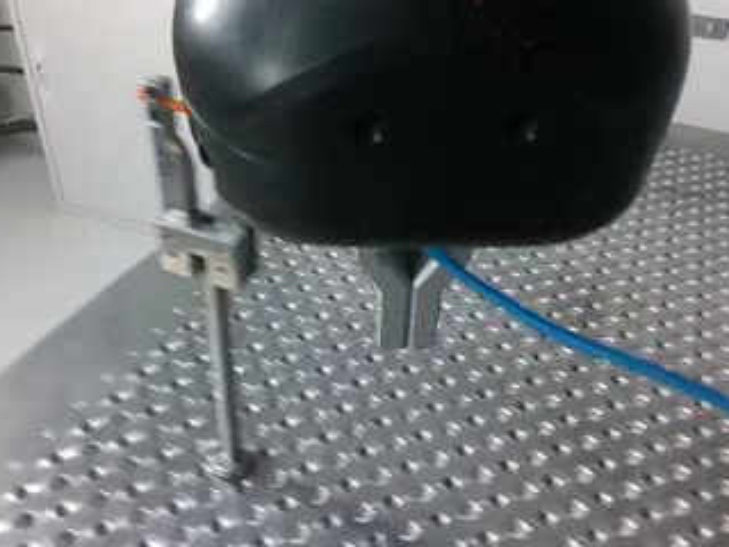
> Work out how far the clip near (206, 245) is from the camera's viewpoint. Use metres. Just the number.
0.228
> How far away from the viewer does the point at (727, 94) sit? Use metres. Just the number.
1.053
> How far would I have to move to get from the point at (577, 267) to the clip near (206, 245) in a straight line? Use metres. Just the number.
0.290
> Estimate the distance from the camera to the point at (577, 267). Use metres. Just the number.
0.447
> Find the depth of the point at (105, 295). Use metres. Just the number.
0.396
